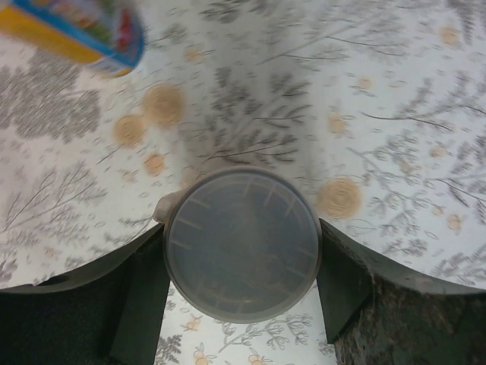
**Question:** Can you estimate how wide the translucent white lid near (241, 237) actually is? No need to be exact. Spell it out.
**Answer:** six centimetres

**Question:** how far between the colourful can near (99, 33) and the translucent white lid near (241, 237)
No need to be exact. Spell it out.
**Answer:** seventeen centimetres

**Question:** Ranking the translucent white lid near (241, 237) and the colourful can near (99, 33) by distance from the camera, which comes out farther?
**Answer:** the colourful can

